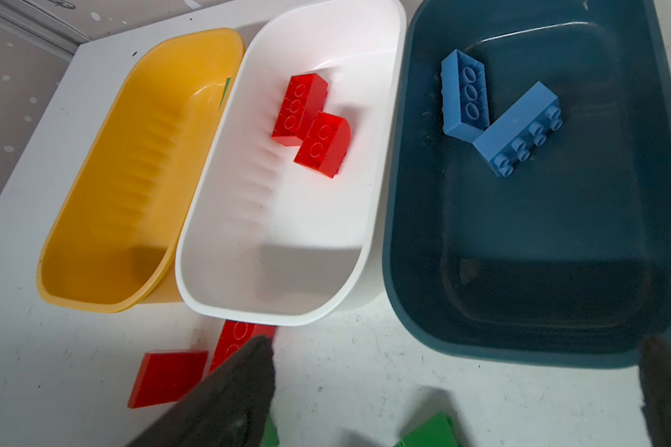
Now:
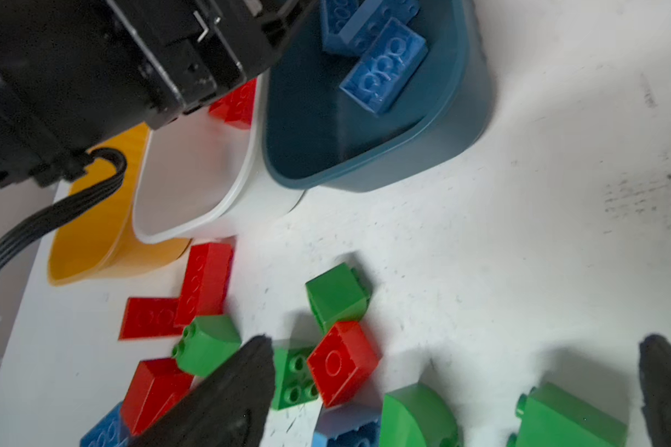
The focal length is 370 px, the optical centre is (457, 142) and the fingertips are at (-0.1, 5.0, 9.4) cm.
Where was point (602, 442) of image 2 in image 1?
out of view
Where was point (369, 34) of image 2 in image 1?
[514, 155]
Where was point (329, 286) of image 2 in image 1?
out of view
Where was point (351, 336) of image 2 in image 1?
out of view
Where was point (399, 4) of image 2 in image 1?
[550, 123]
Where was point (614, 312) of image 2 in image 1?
out of view
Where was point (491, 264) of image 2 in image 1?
out of view
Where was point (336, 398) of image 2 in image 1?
out of view
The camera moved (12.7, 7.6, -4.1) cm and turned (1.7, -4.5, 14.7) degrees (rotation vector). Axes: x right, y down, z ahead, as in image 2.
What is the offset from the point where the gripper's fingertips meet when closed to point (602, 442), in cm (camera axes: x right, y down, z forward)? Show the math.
Same point in image 1: out of view, so can't triangulate
Depth ≈ 14.4 cm
Right of the camera ≈ 5.7 cm
Down from the camera ≈ 11.0 cm
Offset = (right, down, depth) - fingertips = (5.7, 11.0, 14.4) - (-0.1, 5.0, 9.4) = (5.8, 6.0, 5.0) cm
Would closing now pinch that exact spot? no
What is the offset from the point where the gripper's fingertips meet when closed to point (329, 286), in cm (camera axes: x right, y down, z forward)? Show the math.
Same point in image 1: out of view, so can't triangulate
Depth ≈ 24.5 cm
Right of the camera ≈ -8.5 cm
Down from the camera ≈ 9.0 cm
Offset = (right, down, depth) - fingertips = (-8.5, 9.0, 24.5) - (-0.1, 5.0, 9.4) = (-8.4, 4.0, 15.1) cm
Would closing now pinch that exact spot? no
